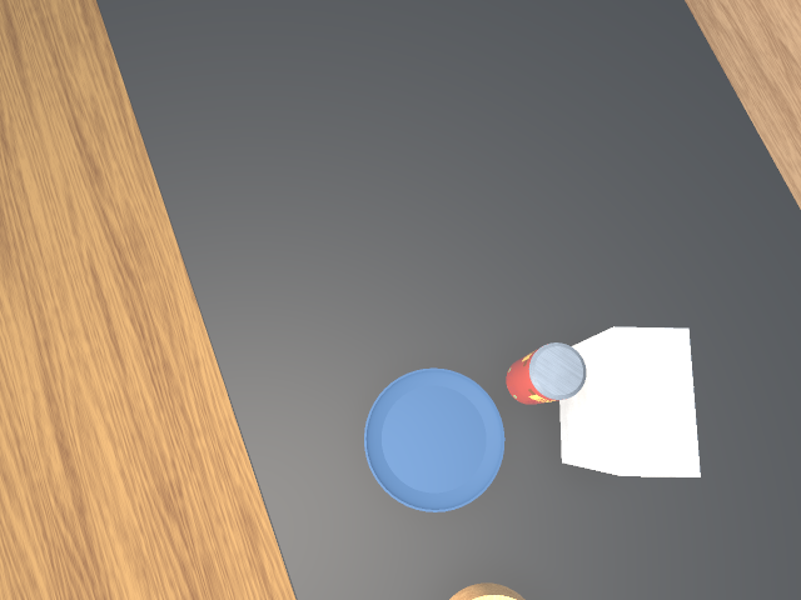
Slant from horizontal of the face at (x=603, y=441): 90 degrees
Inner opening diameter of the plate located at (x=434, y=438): 14.9 cm
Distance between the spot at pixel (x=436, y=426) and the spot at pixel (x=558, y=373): 17.6 cm
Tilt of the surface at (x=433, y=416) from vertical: 90 degrees
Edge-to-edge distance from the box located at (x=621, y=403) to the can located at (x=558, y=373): 0.7 cm
